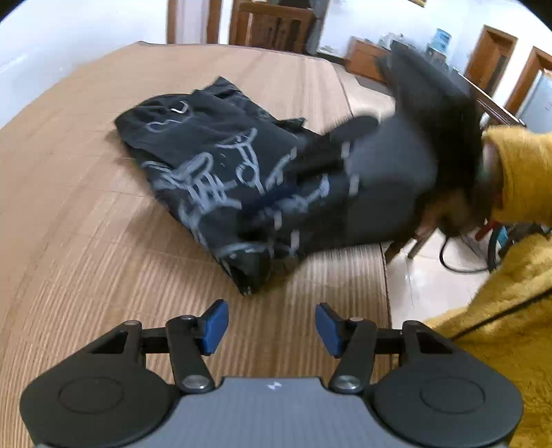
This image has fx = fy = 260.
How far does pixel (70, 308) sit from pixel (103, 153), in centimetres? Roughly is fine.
Around 23 cm.
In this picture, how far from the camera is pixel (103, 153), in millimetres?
Around 295 mm.
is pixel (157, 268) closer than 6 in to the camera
No.
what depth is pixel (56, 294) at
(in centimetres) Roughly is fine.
Around 17 cm.
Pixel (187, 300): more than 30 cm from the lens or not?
No.
